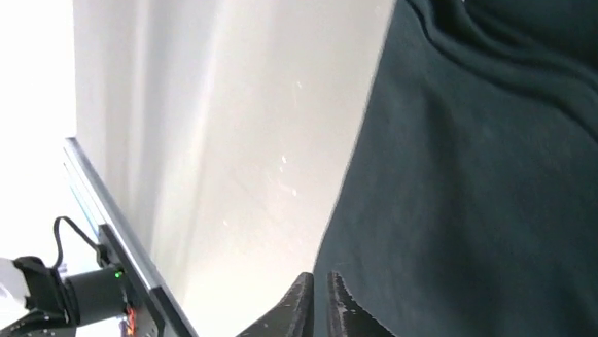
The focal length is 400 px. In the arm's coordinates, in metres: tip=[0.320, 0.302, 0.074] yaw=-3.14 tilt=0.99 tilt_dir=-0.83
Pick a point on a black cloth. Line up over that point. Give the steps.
Black cloth: at (492, 233)
Going straight down, the gripper lands at: (409, 253)
Offset right in the picture ~ 0.040 m
Offset up in the picture ~ 0.016 m
Picture right, in the arm's axes = (cos(yaw), sin(yaw)) = (cos(-3.14), sin(-3.14)) = (-1.000, -0.002)
Picture up, in the arm's axes = (-sin(yaw), cos(yaw)) = (0.002, -1.000)
Move = offset right * picture right + offset up * picture up = 0.040 * (-1.000, -0.002) + 0.016 * (0.002, -1.000) = (-0.040, -0.016) m
Target = tip + move = (0.320, 0.302) + (-0.040, -0.016) = (0.280, 0.286) m
Length of the move = sqrt((-0.040)**2 + (-0.016)**2) = 0.043 m
Already lined up (within 0.02 m)? 0.043 >= 0.02, so no
